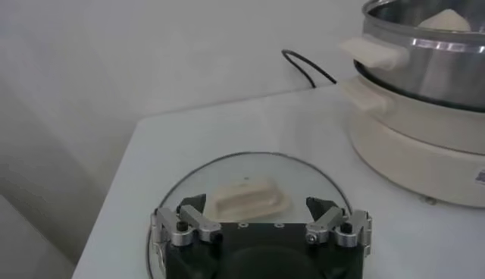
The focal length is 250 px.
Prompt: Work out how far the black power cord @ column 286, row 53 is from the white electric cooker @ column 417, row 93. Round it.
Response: 29 cm.

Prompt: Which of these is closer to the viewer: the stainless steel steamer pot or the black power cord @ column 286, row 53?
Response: The stainless steel steamer pot.

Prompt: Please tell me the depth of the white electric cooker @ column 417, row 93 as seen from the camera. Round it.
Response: 28 cm.

